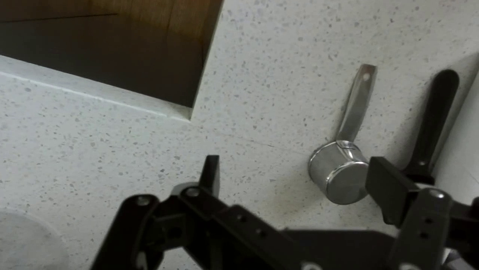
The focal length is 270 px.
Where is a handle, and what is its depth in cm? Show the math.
Position in the image: (363, 83)
Endpoints: (345, 140), (369, 65)
Span in the image = sqrt((369 - 345)^2 + (140 - 65)^2) = 79 px
Physical span: about 6.8 cm
Distance = focal length * physical span / span in the image = 270 * 6.8 / 79 = 23.2 cm
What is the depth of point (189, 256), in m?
0.293
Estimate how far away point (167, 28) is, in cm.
104.1
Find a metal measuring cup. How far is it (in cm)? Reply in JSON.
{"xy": [338, 164], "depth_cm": 23.8}
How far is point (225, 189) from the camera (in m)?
0.263
